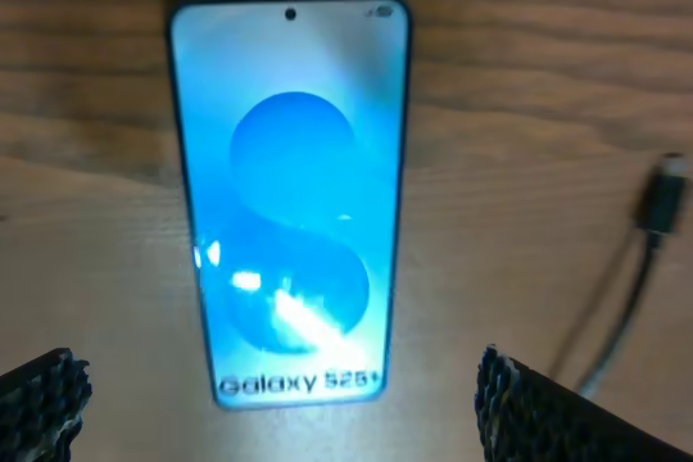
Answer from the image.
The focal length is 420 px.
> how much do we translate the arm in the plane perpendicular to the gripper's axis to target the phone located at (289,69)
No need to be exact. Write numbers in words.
Zero centimetres to the right, then six centimetres up
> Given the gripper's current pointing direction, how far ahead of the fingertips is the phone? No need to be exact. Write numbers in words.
Seven centimetres
